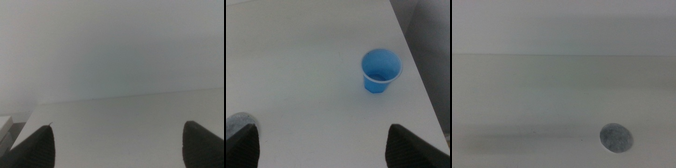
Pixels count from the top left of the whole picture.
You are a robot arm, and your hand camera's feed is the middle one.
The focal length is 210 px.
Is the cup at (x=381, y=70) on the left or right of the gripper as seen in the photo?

Right

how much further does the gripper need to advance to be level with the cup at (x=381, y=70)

Approximately 0.312 m

